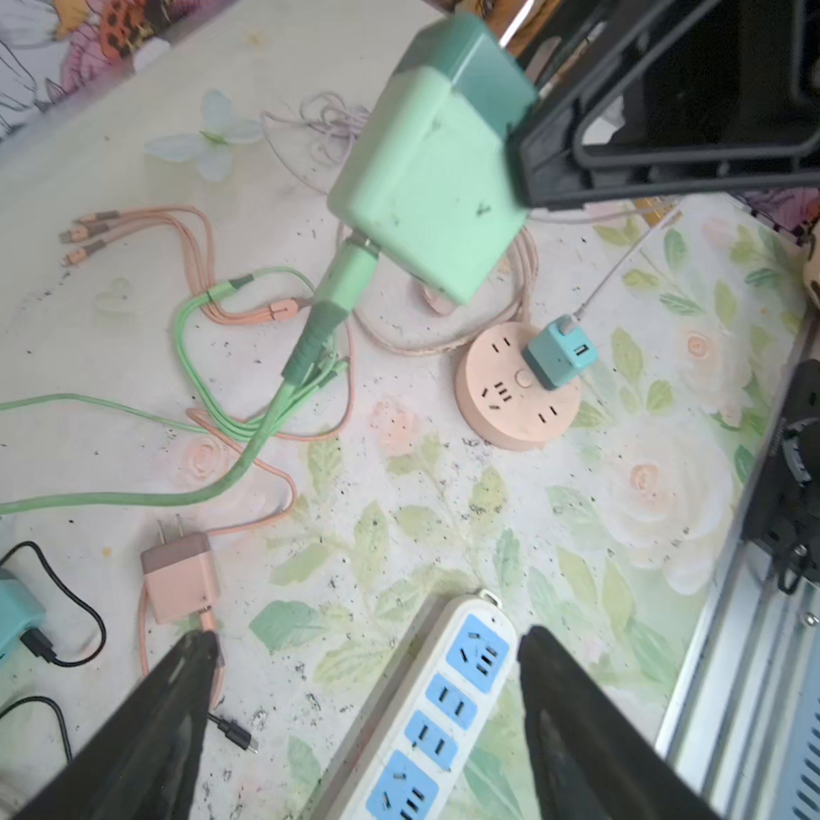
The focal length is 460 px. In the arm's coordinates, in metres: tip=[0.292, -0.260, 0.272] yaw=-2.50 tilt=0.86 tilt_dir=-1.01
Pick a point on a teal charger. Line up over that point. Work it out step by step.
Teal charger: at (4, 613)
Going straight down, the gripper lands at: (330, 616)
Gap right in the picture ~ -0.204 m
Gap up in the picture ~ 0.005 m
Picture right, in the arm's axes = (cos(yaw), sin(yaw)) = (cos(-2.50), sin(-2.50)) = (-0.801, -0.598)
Picture up, in the arm's axes = (-sin(yaw), cos(yaw)) = (0.598, -0.801)
Move = gap right * picture right + gap up * picture up = -0.204 * (-0.801, -0.598) + 0.005 * (0.598, -0.801) = (0.166, 0.118) m
Target = tip + move = (0.292, -0.260) + (0.166, 0.118) = (0.458, -0.142) m
Distance to move = sqrt(0.166**2 + 0.118**2) = 0.204 m
Lined up before moving (within 0.02 m)? 0.204 >= 0.02, so no
